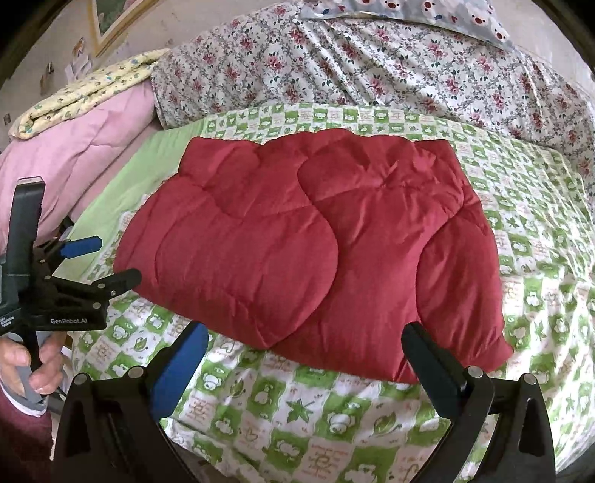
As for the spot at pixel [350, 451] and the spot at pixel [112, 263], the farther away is the spot at pixel [112, 263].
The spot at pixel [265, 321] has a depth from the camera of 17.0cm.
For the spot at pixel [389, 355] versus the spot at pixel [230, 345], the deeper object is the spot at pixel [230, 345].
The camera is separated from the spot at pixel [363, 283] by 15.8cm.
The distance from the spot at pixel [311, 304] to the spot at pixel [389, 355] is 6.7cm.
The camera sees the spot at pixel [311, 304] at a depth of 16.2cm.
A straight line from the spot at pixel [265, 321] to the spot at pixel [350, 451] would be 13.6cm long.
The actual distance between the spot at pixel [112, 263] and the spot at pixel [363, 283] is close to 48.7cm.
